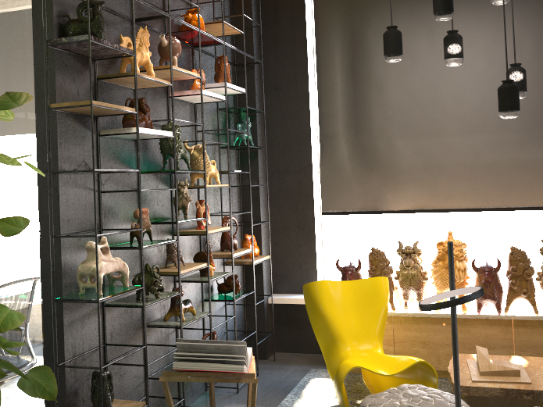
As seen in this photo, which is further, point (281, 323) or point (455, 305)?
point (281, 323)

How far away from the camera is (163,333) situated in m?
4.82

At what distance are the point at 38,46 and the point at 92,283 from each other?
4.28 feet

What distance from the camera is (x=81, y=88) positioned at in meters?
3.88

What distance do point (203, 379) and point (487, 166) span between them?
3.44 metres

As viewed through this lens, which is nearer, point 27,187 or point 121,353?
point 27,187

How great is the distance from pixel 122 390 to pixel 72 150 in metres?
1.53

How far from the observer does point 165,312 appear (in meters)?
4.85

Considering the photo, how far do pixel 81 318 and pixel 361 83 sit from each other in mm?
3607

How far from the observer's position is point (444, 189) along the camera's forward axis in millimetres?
6213

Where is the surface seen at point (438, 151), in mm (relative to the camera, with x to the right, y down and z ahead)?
(1480, -468, 6211)

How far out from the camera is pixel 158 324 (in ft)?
14.9

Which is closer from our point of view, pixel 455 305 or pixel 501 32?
pixel 455 305

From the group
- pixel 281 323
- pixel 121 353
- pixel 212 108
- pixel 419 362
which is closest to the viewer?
pixel 121 353

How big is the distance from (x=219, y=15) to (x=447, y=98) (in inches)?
84.8

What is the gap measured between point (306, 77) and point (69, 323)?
3652mm

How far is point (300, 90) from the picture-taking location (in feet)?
21.5

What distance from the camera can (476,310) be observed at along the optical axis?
572 centimetres

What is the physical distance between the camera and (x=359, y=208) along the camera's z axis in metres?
6.45

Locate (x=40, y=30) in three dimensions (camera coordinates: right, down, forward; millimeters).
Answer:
(-1245, -929, 3616)

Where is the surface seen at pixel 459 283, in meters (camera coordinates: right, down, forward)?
(1.47, 0.63, 5.59)

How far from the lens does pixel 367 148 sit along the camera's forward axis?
638 centimetres

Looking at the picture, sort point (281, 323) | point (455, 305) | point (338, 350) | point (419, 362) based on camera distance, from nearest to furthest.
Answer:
point (455, 305)
point (419, 362)
point (338, 350)
point (281, 323)
